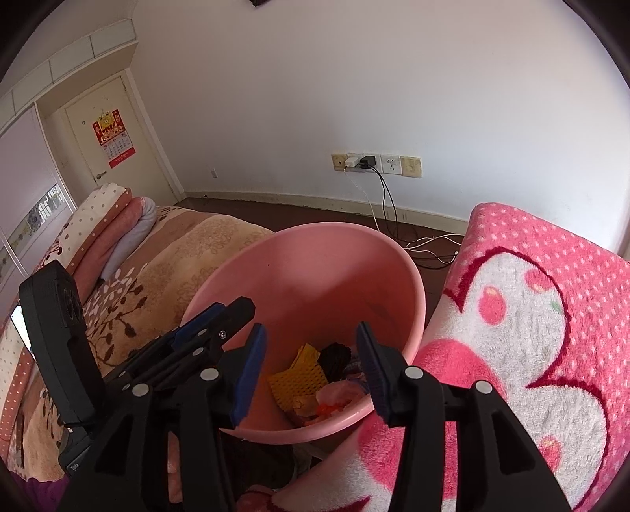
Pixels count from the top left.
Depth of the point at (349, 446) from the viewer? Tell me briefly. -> It's 4.6 inches away.
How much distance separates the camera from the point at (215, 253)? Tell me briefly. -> Around 12.3 inches.
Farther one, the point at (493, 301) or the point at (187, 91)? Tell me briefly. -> It's the point at (187, 91).
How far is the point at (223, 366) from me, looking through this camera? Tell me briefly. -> It's about 3.4 inches away.
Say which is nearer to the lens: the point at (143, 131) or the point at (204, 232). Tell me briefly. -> The point at (204, 232) is closer to the camera.
